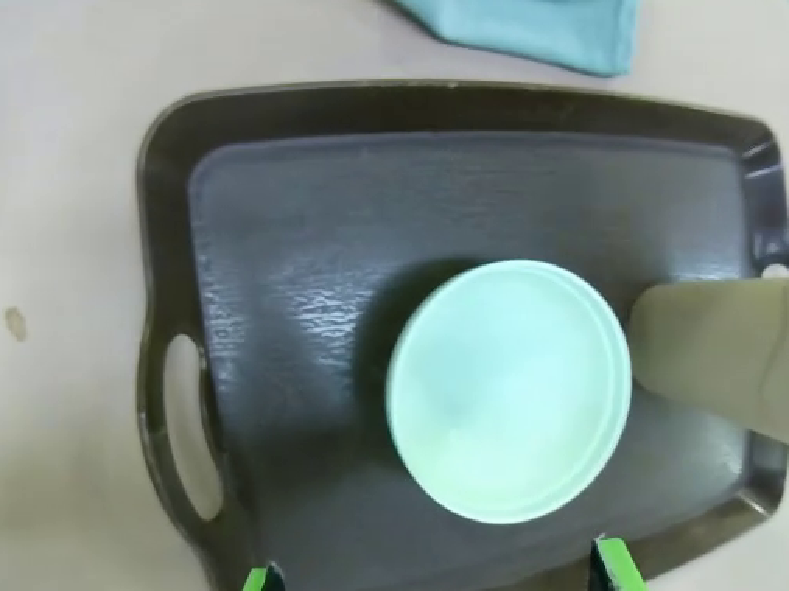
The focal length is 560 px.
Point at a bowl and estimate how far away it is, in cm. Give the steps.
Location: (509, 389)
Edges: (508, 260), (508, 524)
Span in pixels = 524 - 260 = 264 px
Real span ≈ 12.3 cm
Depth = focal length · real span / span in pixels = 560 · 12.3 / 264 = 26.1 cm
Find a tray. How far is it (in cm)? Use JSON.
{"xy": [284, 262], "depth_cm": 24.6}
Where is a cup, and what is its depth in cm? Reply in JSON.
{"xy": [758, 378], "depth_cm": 22.4}
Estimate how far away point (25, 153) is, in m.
0.194
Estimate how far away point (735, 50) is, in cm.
35.4
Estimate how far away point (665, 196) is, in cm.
33.2
